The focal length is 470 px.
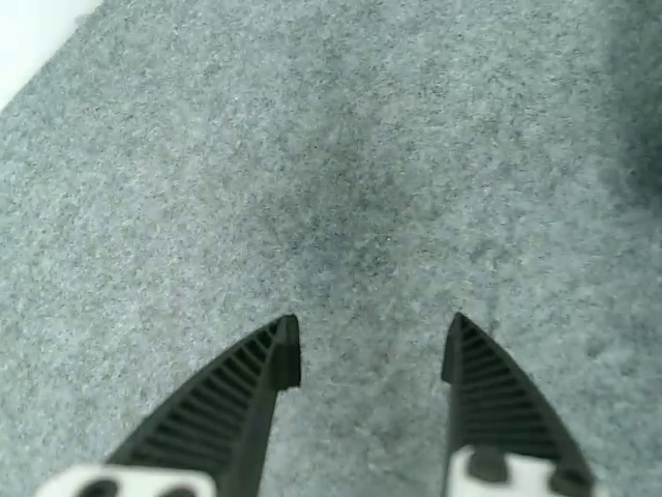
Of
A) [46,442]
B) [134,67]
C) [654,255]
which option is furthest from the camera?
[134,67]

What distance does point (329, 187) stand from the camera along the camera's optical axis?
0.253 m

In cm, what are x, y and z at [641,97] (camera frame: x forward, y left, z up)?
(23.4, -15.6, 7.6)

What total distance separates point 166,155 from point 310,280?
0.115 metres

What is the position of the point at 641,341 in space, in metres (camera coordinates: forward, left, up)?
(0.215, -0.143, -0.042)

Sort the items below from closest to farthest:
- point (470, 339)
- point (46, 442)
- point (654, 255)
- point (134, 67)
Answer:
point (470, 339), point (654, 255), point (46, 442), point (134, 67)

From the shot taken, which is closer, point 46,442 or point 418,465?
point 418,465

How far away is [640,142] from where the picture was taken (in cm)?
23.0

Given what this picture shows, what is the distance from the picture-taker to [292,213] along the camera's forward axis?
254 mm

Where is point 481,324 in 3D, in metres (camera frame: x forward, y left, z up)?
(0.227, -0.074, -0.036)

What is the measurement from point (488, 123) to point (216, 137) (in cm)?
15.1

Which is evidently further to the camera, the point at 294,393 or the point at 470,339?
the point at 294,393

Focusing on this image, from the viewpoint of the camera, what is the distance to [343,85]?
0.262 m

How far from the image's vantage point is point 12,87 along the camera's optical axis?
0.983 feet

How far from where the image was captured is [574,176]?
0.232 m

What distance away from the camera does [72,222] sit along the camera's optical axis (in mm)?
277

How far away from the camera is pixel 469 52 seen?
25.3 cm

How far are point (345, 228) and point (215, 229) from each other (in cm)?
7.3

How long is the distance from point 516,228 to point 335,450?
0.141 metres

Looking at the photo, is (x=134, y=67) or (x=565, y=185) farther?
(x=134, y=67)

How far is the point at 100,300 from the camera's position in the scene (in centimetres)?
26.4

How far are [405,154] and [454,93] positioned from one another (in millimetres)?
42

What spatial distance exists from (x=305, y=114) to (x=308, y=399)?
6.05 inches
